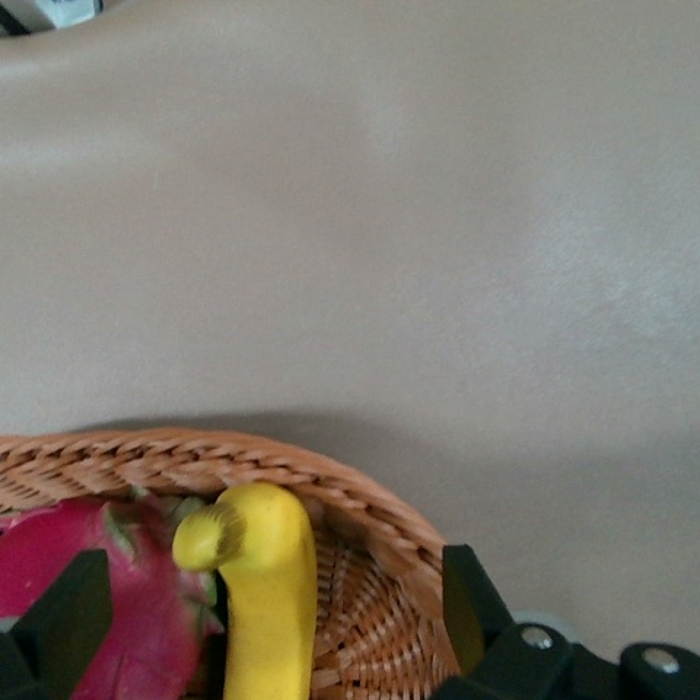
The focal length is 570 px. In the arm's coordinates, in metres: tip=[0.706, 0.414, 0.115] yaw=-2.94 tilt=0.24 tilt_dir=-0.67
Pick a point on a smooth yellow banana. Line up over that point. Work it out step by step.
Smooth yellow banana: pixel (254, 535)
Spot straight below the gripper: (300, 525)
Error right in the picture: about -0.012 m
Error up in the picture: about 0.000 m
Picture right, in the arm's axes = (cos(yaw), sin(yaw)) = (cos(-2.94), sin(-2.94)) = (-0.980, -0.200)
Picture up, in the arm's axes = (-sin(yaw), cos(yaw)) = (0.200, -0.980)
Move = error right * picture right + error up * picture up = -0.012 * (-0.980, -0.200) + 0.000 * (0.200, -0.980) = (0.012, 0.002) m
Goal = tip + move = (0.706, 0.414) + (0.012, 0.002) = (0.718, 0.416) m
Distance to move = sqrt(0.012^2 + 0.002^2) = 0.012 m
Lined up already (within 0.02 m)? 0.012 < 0.02, so yes
